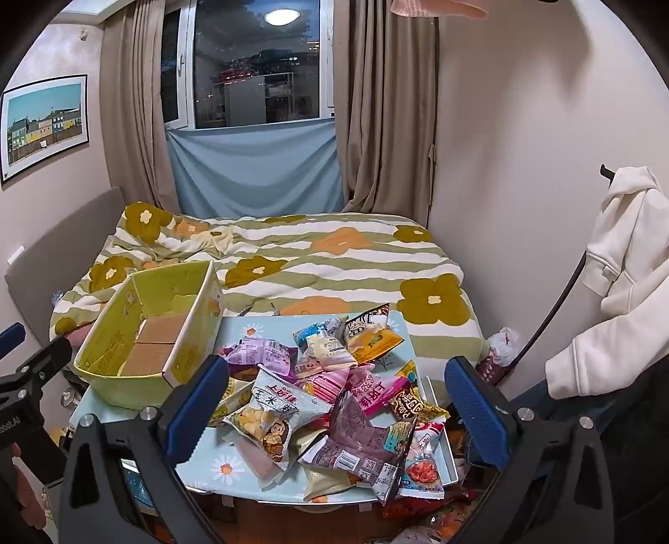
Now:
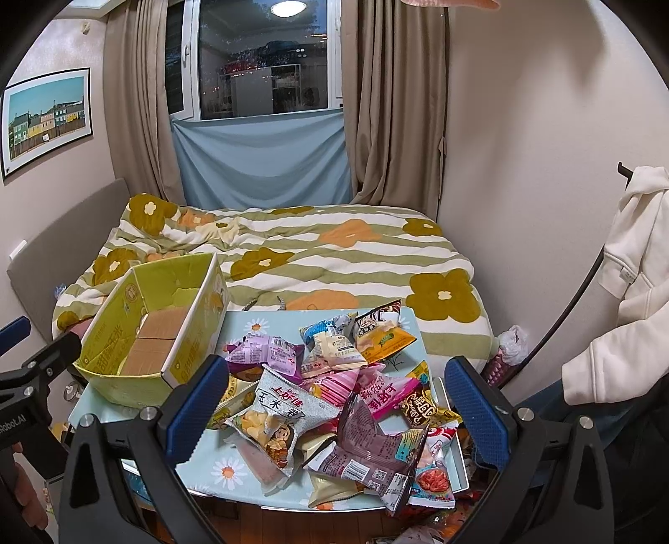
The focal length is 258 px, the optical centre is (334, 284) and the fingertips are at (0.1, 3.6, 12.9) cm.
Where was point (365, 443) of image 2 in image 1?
[355, 434]
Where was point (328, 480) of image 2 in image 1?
[322, 472]
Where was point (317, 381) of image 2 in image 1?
[310, 380]
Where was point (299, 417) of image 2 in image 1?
[293, 413]
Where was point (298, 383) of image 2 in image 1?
[292, 382]
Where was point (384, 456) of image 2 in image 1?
[373, 446]
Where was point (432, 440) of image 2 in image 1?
[421, 434]
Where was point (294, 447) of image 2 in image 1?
[289, 442]
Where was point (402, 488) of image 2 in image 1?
[392, 479]
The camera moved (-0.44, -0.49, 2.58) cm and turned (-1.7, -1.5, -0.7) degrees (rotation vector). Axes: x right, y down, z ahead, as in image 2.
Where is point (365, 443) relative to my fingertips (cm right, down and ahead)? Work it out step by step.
Same point in image 1: (355, 434)
Lens distortion: too large to triangulate
Estimated depth ≈ 22.6 cm
Right of the camera ≈ 3.2 cm
Down from the camera ≈ 16.3 cm
From the fingertips = (right, down, depth) − fingertips = (3.2, 16.3, 22.6) − (0.1, 3.6, 12.9) = (3.1, 12.7, 9.7) cm
Is that point where the fingertips would close? no
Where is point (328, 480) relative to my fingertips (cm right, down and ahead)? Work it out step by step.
Same point in image 1: (322, 472)
Lens distortion: too large to triangulate
Estimated depth ≈ 24.7 cm
Right of the camera ≈ -0.6 cm
Down from the camera ≈ 23.9 cm
From the fingertips = (right, down, depth) − fingertips = (-0.6, 23.9, 24.7) − (0.1, 3.6, 12.9) = (-0.7, 20.3, 11.8) cm
Is that point where the fingertips would close? no
